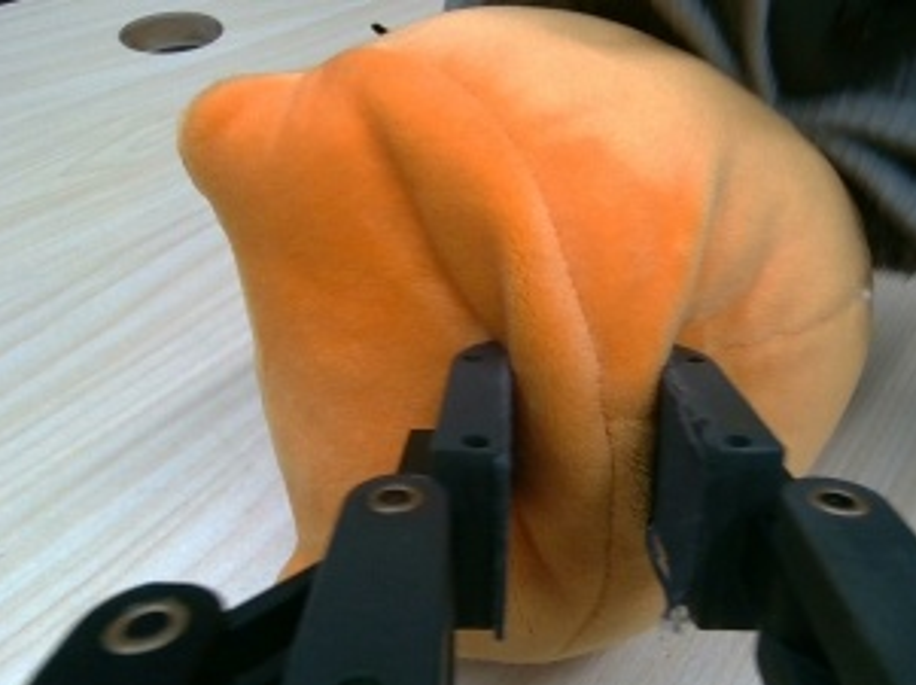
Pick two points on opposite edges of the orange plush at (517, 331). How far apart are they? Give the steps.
Physical size ~ 12.1 cm
Edge pixels: (264, 397), (863, 243)
Apparent size = sqrt((863 - 264)**2 + (397 - 243)**2) = 618 px
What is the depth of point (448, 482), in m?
0.074
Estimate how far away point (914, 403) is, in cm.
20.7
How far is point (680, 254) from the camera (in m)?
0.109
